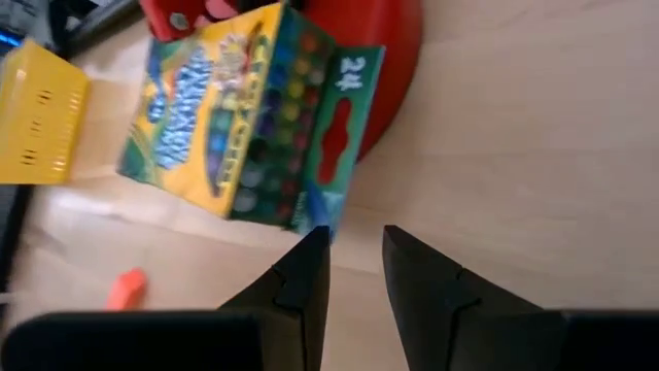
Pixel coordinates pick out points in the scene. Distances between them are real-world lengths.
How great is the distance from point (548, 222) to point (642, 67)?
0.051 metres

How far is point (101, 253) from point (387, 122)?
27.0 centimetres

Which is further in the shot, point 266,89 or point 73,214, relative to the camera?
point 73,214

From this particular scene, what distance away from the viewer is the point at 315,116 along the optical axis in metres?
0.123

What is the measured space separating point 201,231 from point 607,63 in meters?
0.201

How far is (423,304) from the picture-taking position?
0.072 metres

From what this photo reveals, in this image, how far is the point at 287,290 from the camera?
0.212 ft

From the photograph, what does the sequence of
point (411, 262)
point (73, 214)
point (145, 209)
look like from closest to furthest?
point (411, 262)
point (145, 209)
point (73, 214)

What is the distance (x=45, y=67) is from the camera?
342 mm

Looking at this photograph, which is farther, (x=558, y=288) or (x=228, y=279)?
(x=228, y=279)

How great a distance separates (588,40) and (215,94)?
12.8 cm

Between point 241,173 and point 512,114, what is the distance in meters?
0.092

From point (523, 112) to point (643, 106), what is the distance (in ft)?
0.096

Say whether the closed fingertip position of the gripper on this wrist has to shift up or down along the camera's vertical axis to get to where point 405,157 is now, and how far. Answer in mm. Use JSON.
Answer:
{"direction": "up", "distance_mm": 29}

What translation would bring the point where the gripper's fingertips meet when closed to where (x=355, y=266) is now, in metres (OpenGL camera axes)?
(0.001, -0.015, -0.027)

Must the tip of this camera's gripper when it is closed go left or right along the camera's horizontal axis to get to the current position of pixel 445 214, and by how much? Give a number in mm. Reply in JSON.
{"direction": "right", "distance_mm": 31}

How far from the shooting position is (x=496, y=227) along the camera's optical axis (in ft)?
0.358

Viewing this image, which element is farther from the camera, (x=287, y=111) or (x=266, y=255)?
(x=266, y=255)

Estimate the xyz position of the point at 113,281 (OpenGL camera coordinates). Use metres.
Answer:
(-0.165, -0.076, -0.255)

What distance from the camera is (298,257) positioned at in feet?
0.264

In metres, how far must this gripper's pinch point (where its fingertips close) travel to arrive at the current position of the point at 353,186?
0.040

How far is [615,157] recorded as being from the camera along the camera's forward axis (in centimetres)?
9.5

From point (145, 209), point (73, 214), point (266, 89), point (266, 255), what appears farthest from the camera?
point (73, 214)

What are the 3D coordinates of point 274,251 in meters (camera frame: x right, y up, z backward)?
(-0.026, -0.034, -0.164)

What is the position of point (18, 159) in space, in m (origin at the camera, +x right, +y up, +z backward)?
(-0.314, 0.025, -0.336)

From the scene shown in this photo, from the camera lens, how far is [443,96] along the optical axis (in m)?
0.129

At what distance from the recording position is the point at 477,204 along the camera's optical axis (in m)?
0.114
